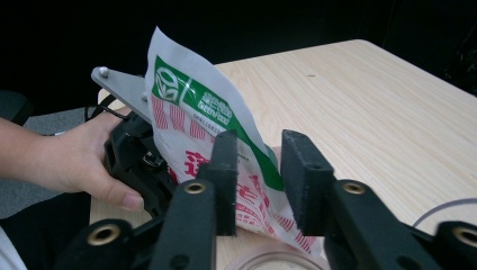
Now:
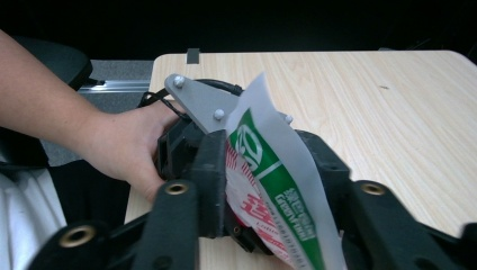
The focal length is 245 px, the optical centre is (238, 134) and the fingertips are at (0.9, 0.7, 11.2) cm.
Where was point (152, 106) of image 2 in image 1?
[96, 118]
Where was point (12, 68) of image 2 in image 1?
out of view
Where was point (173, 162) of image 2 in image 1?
[120, 157]
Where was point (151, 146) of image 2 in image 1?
[99, 152]
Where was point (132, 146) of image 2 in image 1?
[80, 155]
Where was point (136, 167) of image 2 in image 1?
[86, 171]
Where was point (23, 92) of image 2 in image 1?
out of view
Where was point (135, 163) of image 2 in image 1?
[85, 168]
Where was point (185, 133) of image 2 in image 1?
[126, 128]
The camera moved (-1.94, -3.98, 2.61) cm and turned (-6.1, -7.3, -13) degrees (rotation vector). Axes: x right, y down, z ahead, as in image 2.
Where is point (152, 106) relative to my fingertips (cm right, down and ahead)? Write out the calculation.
Same point in image 1: (96, 118)
Lens distortion: small
Without the rotation = (96, 118) rotated by (6.1, 7.3, 13) degrees = (142, 67)
Parallax in y = 67 − 106 = -39 px
Pixels from centre = 67 − 134 = -67 px
Depth = (focal length × move down − pixels from centre × move ahead) / parallax = (245 × (-3.98) − (-67) × 2.61) / (-39) = (-975.1 − (-174.87)) / (-39) = -800.23 / (-39) = 20.5 cm
Right of the camera = (x − centre x) × depth / focal length = (152 − 238) × 20.5 / 245 = -7.2 cm
Down from the camera = (y − centre y) × depth / focal length = (106 − 134) × 20.5 / 245 = -2.3 cm
Offset = (right, down, depth) − fingertips = (-7.2, -2.3, 20.5) − (0.9, 0.7, 11.2) = (-8.1, -3.0, 9.3) cm
Between the fingers? no
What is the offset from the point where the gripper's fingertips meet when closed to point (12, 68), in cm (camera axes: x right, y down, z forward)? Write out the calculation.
Same point in image 1: out of view, so can't triangulate
Depth ≈ 19.9 cm
Right of the camera = (x − centre x) × depth / focal length = (12 − 238) × 19.9 / 245 = -18.4 cm
Down from the camera = (y − centre y) × depth / focal length = (68 − 134) × 19.9 / 245 = -5.4 cm
Offset = (right, down, depth) − fingertips = (-18.4, -5.4, 19.9) − (0.9, 0.7, 11.2) = (-19.3, -6.1, 8.7) cm
Between the fingers? no
